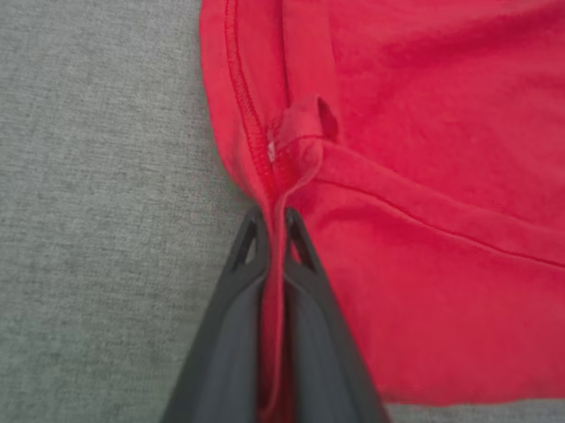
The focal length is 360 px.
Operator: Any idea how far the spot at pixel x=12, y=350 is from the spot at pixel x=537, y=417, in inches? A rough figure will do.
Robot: Estimated: 7 inches.
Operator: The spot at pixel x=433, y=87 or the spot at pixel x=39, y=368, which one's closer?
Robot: The spot at pixel x=39, y=368 is the nearer one.
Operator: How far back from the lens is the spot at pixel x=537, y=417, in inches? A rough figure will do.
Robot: It's roughly 5 inches from the lens.
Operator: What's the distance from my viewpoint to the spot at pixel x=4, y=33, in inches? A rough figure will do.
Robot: Depth: 6 inches.
